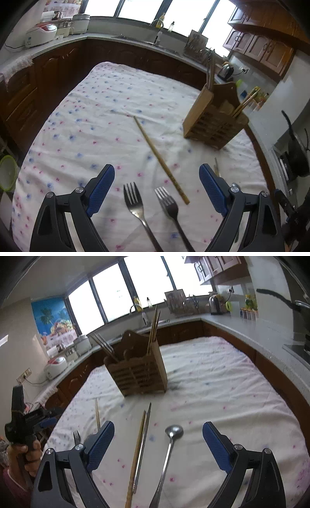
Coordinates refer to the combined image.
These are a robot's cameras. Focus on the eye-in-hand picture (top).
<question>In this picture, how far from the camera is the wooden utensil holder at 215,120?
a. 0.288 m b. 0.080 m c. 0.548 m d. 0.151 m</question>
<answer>a</answer>
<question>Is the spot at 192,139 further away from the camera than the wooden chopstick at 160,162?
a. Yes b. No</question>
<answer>a</answer>
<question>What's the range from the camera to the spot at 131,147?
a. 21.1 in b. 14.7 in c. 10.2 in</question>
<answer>c</answer>
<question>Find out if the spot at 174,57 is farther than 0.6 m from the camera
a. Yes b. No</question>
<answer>a</answer>
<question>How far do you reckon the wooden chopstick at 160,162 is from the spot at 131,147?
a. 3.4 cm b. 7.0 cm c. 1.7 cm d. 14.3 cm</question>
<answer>b</answer>
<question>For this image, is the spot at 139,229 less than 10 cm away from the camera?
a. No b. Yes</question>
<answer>a</answer>
